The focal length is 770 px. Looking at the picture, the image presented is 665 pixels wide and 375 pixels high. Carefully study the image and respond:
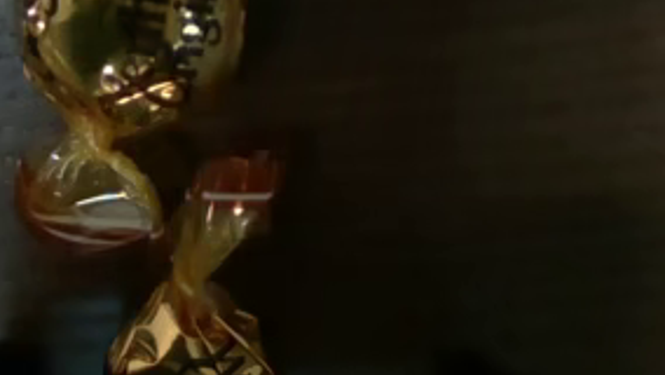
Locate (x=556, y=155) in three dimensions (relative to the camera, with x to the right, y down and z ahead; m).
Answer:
(0.026, -0.004, 0.094)

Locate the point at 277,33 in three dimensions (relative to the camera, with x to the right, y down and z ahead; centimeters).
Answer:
(-0.6, -1.7, 8.4)

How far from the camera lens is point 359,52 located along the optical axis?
0.086 meters

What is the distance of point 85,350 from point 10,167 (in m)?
0.025

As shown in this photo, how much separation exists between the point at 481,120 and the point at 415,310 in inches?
0.99

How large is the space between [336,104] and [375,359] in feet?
0.111

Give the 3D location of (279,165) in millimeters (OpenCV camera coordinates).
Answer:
(-6, -3, 86)

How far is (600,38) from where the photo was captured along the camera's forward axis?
89mm

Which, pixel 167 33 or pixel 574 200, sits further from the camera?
pixel 574 200

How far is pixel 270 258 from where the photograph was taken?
93 millimetres

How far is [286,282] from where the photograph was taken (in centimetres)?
9.5

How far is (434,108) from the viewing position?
0.293 feet

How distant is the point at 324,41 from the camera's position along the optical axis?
85mm

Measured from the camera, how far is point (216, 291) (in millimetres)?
87

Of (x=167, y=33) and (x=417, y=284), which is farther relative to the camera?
(x=417, y=284)

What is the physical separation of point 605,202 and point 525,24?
25 mm

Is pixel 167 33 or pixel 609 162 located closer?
pixel 167 33

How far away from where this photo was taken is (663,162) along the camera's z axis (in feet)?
0.316

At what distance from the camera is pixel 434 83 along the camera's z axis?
0.088m

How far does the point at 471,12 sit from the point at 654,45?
0.071ft
